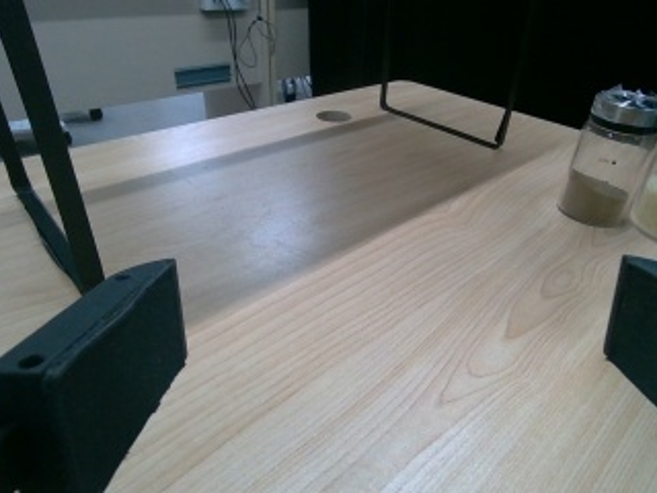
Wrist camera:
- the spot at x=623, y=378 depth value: 275 millimeters
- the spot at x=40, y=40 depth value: 1341 millimeters
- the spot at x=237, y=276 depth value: 354 millimeters
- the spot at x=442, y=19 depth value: 1302 millimeters
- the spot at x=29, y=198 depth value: 429 millimeters
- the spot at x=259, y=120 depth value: 670 millimeters
